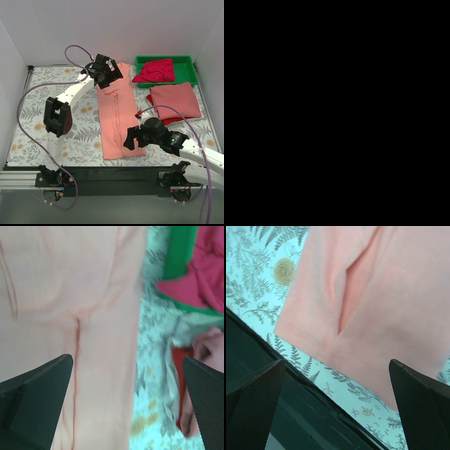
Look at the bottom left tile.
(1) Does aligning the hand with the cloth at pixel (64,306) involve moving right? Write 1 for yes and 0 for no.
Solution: 0
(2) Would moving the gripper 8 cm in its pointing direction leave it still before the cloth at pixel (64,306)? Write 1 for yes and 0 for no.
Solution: 1
